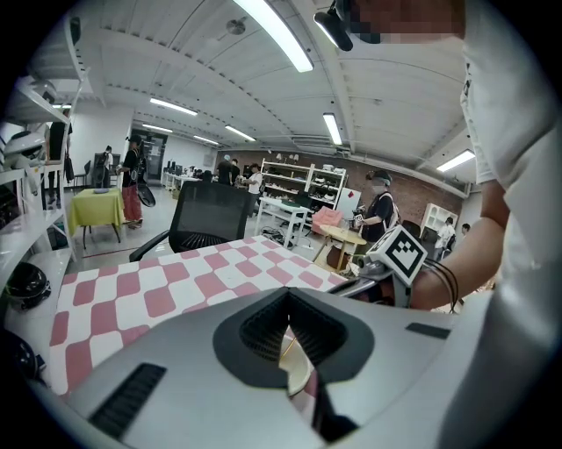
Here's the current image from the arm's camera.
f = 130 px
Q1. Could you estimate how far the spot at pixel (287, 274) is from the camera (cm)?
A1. Roughly 44.5 cm from the viewpoint.

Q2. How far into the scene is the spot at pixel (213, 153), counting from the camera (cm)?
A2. 540.7 cm from the camera.

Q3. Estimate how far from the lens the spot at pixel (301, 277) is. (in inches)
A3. Maybe 17.7 in.

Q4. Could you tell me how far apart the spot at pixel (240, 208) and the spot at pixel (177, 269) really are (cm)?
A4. Somewhere around 55.1 cm.

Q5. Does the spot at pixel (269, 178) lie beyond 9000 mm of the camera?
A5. nope

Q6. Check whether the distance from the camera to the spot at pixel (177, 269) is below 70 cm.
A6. yep

